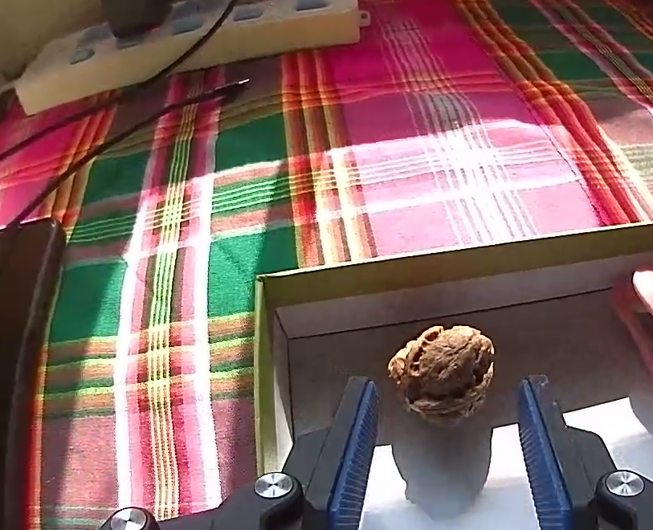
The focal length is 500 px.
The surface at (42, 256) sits 19.7 centimetres from the camera.
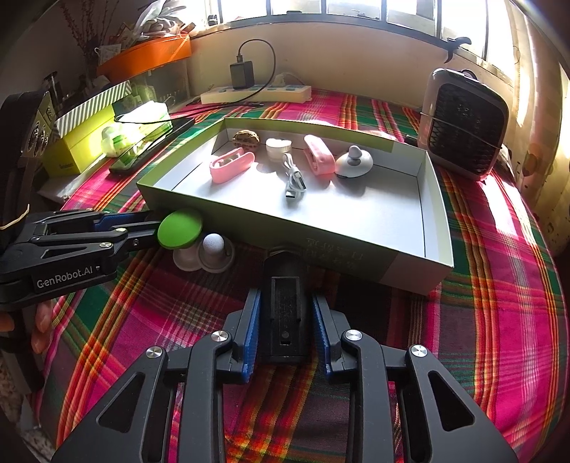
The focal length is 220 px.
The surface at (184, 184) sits 20.6 centimetres from the camera.
